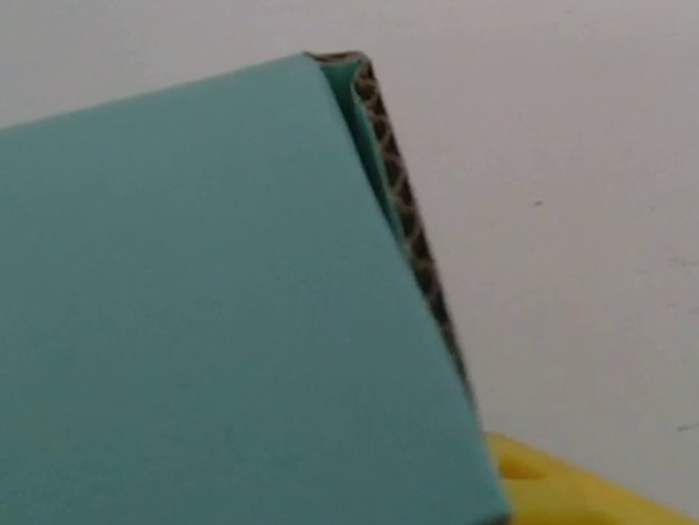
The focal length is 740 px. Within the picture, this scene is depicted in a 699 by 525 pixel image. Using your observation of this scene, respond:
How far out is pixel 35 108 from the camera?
148mm

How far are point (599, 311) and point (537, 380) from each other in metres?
0.019

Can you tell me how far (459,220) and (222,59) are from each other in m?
0.058

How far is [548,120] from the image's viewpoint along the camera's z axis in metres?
0.153

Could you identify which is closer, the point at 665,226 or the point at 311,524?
the point at 311,524

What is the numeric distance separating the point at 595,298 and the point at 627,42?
0.199 feet

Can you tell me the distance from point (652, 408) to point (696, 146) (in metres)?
0.058

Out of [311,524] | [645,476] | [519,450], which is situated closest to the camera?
[311,524]

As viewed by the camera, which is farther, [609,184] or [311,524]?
[609,184]

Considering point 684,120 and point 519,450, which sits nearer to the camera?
point 519,450

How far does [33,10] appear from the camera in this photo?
0.153 m

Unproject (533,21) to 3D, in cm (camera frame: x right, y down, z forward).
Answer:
(4.1, -5.4, 15.8)

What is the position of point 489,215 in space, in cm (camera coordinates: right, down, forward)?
(2.8, -1.0, 14.7)

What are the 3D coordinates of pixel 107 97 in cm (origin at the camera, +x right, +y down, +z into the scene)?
(-4.7, -3.2, 14.9)

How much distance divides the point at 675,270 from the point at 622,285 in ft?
0.041

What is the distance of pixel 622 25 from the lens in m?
0.159

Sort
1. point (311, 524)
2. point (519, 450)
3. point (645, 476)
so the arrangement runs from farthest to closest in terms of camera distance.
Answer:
1. point (645, 476)
2. point (519, 450)
3. point (311, 524)

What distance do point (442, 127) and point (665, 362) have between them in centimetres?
6.5

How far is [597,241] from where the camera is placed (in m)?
0.147

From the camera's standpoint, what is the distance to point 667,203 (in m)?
0.149

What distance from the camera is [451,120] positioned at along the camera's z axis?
0.497 feet

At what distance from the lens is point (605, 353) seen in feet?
0.464

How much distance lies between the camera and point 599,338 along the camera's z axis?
142mm
